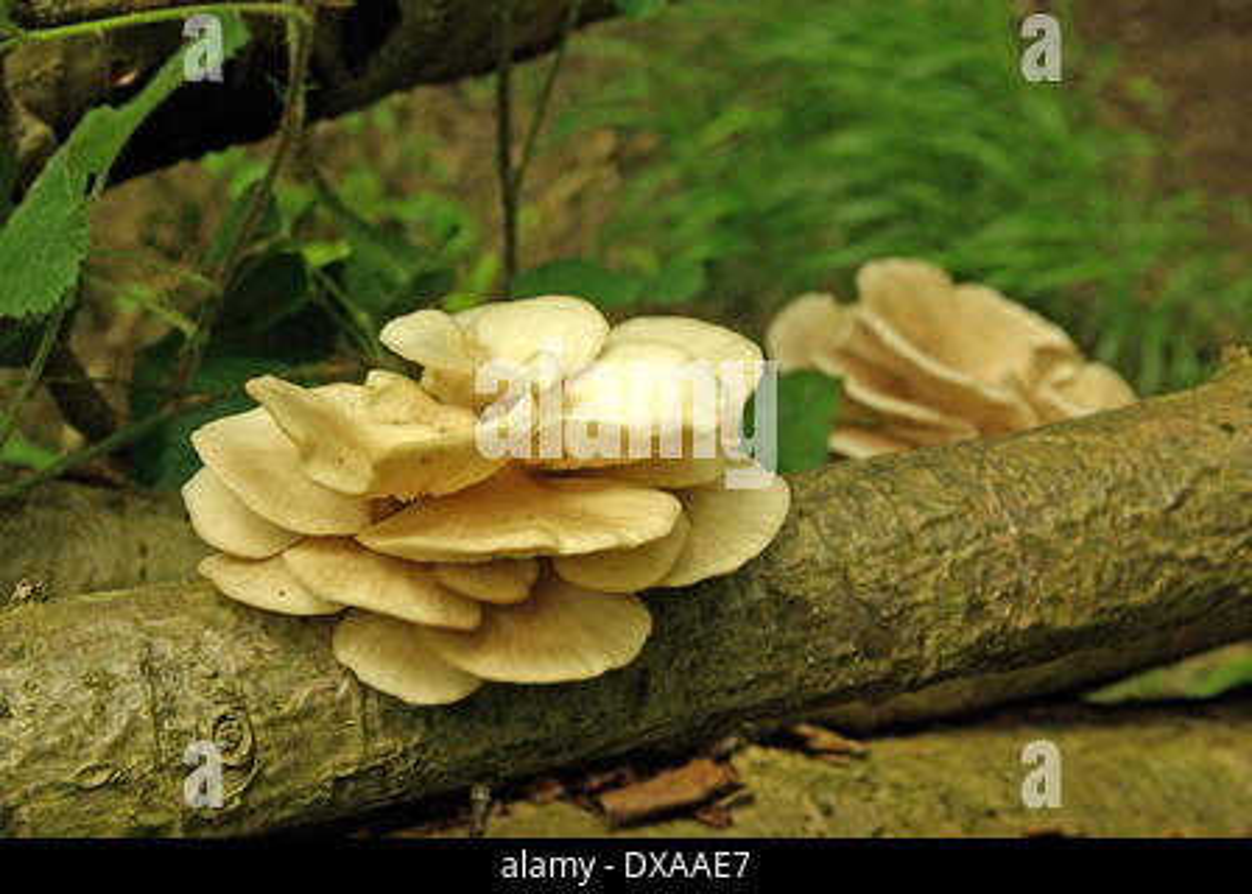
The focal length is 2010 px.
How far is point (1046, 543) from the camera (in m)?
0.687
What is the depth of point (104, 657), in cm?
59.7
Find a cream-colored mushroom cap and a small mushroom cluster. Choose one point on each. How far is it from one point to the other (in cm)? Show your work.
Cream-colored mushroom cap: pixel (526, 521), depth ≈ 57.7 cm
Small mushroom cluster: pixel (476, 509), depth ≈ 58.9 cm
Gap across the image ≈ 1.6 cm
Depth gap = 58.9 - 57.7 = 1.2 cm
Total distance = √(gap across the image² + depth gap²) = √(1.6² + 1.2²) = 2.0 cm
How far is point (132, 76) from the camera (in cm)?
75.8
